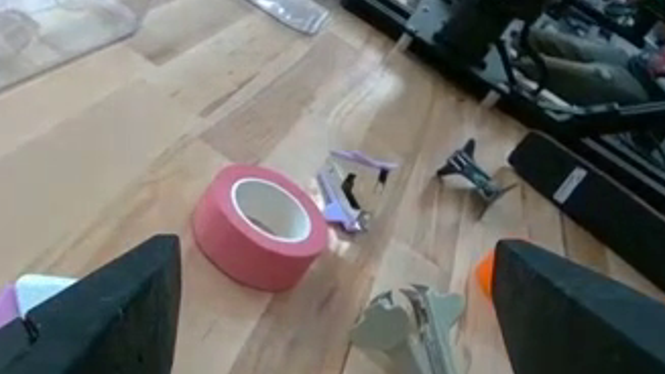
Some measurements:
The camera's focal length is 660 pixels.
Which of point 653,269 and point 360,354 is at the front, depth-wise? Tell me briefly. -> Point 360,354, it seems.
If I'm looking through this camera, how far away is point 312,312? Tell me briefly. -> 31.9 cm or so.
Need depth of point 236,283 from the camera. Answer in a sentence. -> Its depth is about 30.6 cm.
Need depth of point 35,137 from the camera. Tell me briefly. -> Somewhere near 30.7 cm.
